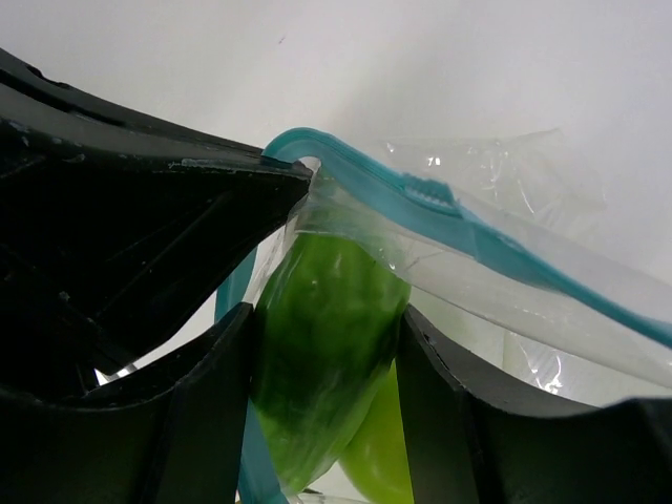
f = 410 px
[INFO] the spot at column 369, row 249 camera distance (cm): 12.1
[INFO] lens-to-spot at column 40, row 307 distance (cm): 9.0
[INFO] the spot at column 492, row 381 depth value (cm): 8.1
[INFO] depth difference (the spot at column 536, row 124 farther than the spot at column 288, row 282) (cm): 15.3
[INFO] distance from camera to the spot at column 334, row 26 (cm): 31.1
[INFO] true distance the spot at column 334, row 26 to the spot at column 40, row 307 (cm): 29.6
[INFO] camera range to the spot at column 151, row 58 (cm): 34.7
